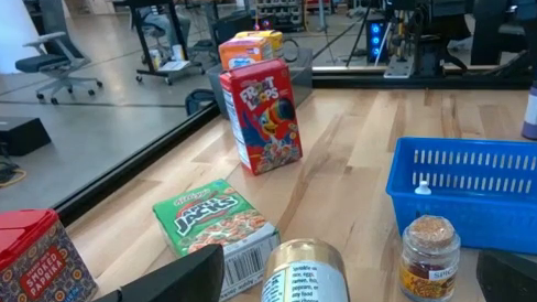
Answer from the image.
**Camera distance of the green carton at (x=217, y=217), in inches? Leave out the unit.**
13.9

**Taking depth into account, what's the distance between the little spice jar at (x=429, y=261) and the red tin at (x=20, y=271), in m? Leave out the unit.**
0.301

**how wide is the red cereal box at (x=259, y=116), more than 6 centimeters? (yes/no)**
yes

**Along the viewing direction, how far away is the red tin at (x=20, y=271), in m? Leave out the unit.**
0.253

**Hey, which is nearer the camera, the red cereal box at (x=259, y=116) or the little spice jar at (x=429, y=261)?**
little spice jar

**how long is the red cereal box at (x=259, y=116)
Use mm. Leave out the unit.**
146

